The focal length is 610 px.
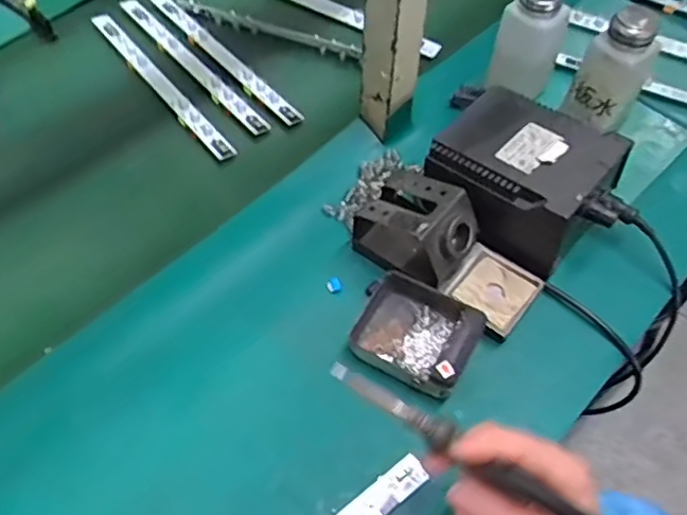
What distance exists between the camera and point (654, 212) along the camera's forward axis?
722 millimetres

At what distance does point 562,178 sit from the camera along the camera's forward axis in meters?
0.484

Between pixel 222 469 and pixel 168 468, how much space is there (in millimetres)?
42

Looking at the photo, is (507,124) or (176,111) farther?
(176,111)

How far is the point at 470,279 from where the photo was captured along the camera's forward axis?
1.758ft

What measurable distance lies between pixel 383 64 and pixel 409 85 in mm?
36

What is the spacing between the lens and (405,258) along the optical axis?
55.8 cm

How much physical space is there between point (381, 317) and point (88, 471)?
26.2 cm

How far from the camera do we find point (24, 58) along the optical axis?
2.330 ft

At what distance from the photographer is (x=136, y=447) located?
1.552 ft

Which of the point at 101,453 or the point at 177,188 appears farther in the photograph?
the point at 177,188

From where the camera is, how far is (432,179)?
0.522 metres

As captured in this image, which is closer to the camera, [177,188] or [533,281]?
[533,281]

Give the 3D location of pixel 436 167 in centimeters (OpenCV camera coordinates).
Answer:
(8.2, -7.9, 53.8)

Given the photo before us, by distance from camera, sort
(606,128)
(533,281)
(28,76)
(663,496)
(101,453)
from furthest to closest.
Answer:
(663,496)
(28,76)
(606,128)
(533,281)
(101,453)

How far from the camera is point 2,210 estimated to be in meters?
0.598

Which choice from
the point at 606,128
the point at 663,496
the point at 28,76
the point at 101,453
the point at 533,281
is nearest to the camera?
the point at 101,453

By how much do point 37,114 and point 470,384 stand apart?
1.764 feet

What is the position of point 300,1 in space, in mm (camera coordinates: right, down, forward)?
(-54, -325, 769)

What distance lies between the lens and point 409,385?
0.484 m

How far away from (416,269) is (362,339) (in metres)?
0.090

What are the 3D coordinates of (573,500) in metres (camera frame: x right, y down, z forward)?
(0.132, 0.140, 0.349)

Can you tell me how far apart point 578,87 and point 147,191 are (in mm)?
442
